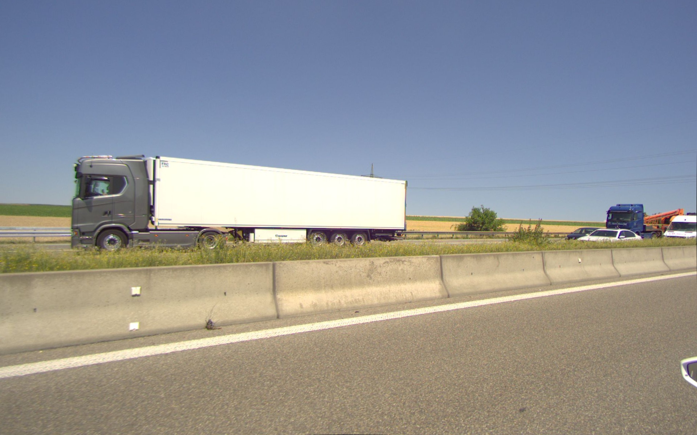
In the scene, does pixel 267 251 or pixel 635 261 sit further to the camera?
pixel 635 261

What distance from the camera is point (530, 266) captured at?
8.85 metres

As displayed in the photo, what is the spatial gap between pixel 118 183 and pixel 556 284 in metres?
15.9

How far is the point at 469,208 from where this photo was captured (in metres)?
50.5

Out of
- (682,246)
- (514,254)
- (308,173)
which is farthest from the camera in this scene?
(308,173)

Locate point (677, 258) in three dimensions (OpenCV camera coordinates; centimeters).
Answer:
(1227, 137, 1342)

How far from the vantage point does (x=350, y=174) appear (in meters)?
20.0

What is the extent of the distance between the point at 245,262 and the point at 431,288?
3.63m

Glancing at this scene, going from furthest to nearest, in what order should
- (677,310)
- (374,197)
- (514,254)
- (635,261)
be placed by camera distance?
(374,197) → (635,261) → (514,254) → (677,310)

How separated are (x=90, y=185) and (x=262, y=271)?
1271 cm

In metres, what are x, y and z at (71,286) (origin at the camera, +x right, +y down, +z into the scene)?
(-3.30, 0.75, 4.22)

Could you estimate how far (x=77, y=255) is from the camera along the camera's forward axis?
551 cm

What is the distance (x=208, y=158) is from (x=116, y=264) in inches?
466

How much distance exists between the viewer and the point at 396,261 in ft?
22.1

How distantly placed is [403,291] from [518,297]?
2.37 meters

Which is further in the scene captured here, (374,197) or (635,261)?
(374,197)

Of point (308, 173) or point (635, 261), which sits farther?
point (308, 173)

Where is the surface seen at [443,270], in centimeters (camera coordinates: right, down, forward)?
(191, 100, 735)

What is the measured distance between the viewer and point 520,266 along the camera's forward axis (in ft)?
28.3

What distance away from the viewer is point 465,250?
26.4 feet

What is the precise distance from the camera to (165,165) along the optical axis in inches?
610

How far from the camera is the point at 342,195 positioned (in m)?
19.8

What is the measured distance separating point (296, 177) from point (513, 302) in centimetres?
1366
